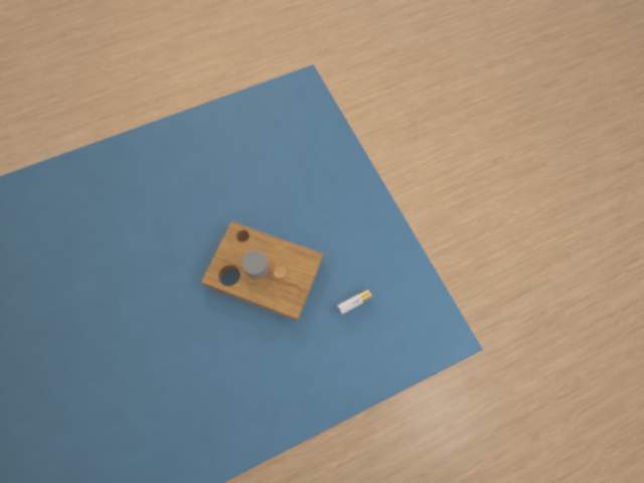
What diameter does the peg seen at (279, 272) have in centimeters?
2.3 centimeters

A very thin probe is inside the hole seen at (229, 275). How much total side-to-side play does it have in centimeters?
4.1 centimeters

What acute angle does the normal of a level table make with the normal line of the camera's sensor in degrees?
22 degrees

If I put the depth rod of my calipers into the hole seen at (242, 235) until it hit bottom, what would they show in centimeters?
1.9 centimeters

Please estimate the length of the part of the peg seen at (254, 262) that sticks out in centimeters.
3.3 centimeters

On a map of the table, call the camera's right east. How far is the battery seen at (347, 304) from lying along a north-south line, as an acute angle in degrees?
60 degrees

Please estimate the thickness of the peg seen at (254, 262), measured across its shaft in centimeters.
4.5 centimeters

